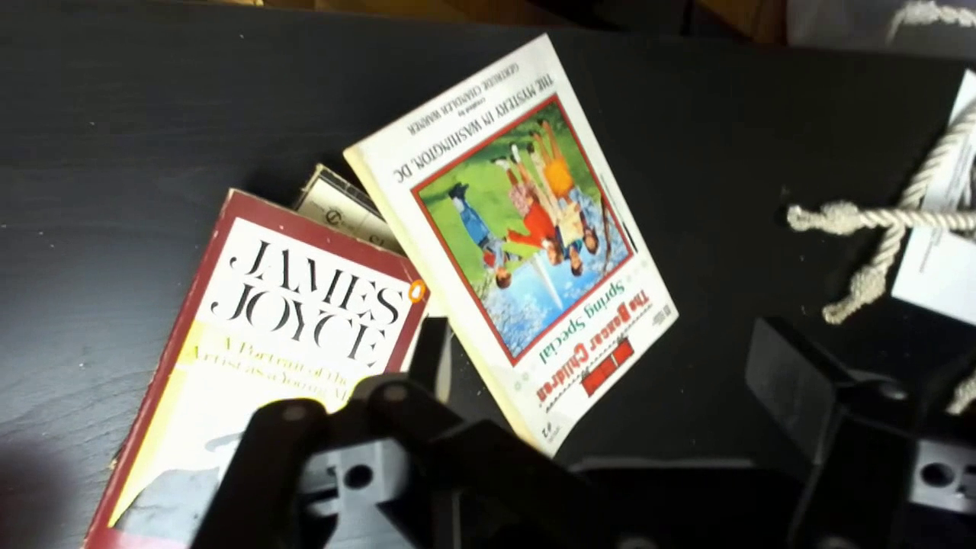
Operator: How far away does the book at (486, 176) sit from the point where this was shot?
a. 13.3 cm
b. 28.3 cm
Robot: b. 28.3 cm
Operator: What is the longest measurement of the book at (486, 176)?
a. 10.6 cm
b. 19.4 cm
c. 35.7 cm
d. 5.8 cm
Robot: b. 19.4 cm
